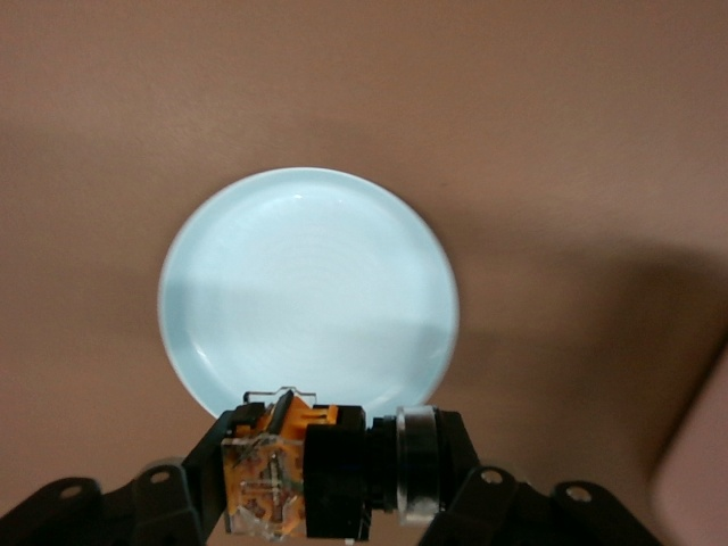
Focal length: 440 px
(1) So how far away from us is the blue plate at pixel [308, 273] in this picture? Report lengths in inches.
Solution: The depth is 11.3 inches.
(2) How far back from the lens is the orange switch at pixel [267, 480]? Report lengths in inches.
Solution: That's 4.9 inches.
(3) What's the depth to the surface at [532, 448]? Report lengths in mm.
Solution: Roughly 320 millimetres.
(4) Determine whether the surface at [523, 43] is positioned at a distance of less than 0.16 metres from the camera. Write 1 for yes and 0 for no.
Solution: 0
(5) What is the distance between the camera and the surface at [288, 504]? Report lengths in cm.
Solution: 12.6 centimetres.
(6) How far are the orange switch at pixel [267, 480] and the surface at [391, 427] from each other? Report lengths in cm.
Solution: It's about 3.9 centimetres.
